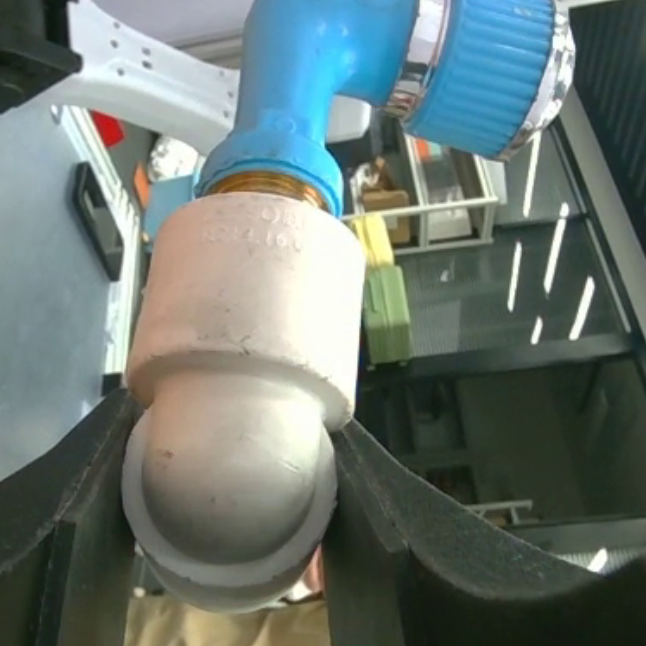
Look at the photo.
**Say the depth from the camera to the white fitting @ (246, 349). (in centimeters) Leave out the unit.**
10.6

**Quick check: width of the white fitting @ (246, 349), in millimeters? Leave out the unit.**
34

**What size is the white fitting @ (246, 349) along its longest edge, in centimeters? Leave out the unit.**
6.3

